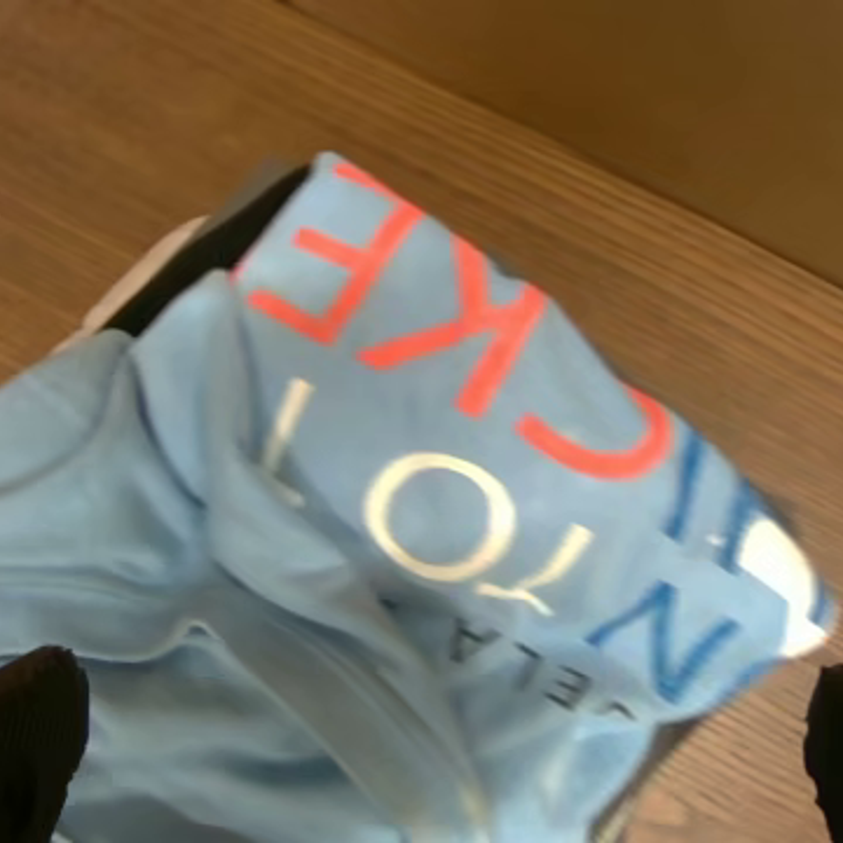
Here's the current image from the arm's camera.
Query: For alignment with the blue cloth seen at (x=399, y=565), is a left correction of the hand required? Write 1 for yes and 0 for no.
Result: 1
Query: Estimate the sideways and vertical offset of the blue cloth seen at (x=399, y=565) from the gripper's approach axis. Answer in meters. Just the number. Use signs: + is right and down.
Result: [-0.013, 0.049]
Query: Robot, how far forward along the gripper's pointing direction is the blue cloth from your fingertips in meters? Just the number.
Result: 0.092
